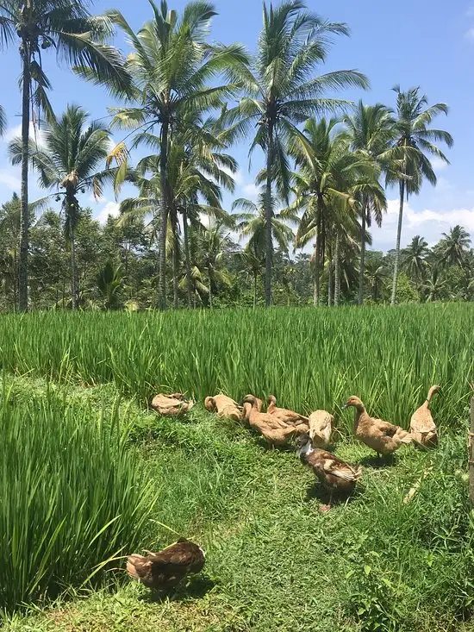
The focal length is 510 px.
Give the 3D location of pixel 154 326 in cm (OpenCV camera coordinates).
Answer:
(-110, 14, 679)

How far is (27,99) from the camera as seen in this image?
45.8ft

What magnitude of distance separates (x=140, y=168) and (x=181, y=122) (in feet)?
15.6

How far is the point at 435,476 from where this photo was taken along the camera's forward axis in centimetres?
272

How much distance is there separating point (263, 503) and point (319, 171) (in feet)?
62.3

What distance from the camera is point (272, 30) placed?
16.8m

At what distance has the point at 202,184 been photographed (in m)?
21.0

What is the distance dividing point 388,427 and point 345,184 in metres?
20.6

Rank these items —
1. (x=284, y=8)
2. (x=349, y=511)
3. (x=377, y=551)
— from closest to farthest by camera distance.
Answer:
(x=377, y=551)
(x=349, y=511)
(x=284, y=8)

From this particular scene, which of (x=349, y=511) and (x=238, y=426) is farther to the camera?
(x=238, y=426)

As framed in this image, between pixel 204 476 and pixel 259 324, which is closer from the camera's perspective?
pixel 204 476

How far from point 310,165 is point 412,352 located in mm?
14033

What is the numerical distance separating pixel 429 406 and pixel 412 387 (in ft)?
0.67

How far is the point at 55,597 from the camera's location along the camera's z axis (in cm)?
227

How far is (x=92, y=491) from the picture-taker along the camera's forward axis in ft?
7.86

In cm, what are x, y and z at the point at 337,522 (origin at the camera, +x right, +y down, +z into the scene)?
(54, 111, 274)

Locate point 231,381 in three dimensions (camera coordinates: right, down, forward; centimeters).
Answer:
(-5, 58, 453)

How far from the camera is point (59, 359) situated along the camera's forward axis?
225 inches

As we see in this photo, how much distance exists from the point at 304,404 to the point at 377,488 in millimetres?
1457

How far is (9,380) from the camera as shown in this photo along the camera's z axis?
4668 mm

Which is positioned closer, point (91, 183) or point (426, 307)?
point (426, 307)

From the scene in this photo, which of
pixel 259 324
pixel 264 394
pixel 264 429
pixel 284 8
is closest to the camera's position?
pixel 264 429

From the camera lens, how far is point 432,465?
9.72 feet
